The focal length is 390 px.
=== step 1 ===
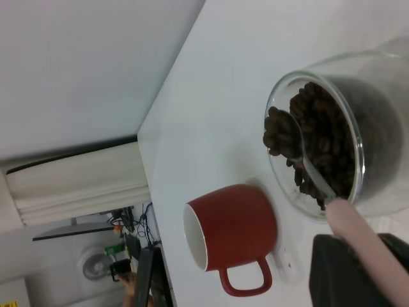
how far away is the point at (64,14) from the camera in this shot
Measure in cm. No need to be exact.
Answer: About 47 centimetres from the camera.
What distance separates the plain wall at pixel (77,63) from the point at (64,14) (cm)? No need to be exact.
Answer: About 13 centimetres apart.
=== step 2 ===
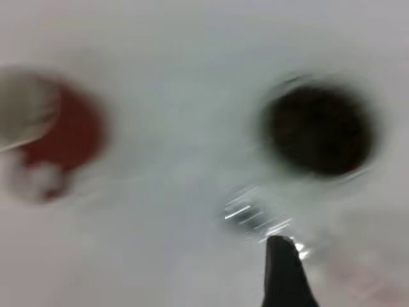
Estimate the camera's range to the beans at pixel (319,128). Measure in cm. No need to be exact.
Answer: Roughly 28 centimetres.
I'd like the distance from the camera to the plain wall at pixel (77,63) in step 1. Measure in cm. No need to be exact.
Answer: Approximately 60 centimetres.
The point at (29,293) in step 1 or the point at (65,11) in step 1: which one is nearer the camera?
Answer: Going with the point at (65,11) in step 1.
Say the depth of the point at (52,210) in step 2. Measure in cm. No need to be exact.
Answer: Roughly 41 centimetres from the viewpoint.
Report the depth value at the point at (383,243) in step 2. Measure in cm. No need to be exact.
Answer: Roughly 32 centimetres from the viewpoint.
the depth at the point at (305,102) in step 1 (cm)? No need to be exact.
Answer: 23 centimetres.
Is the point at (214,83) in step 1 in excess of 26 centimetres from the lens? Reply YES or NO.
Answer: YES
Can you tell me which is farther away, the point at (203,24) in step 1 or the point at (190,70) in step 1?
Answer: The point at (190,70) in step 1 is the more distant one.
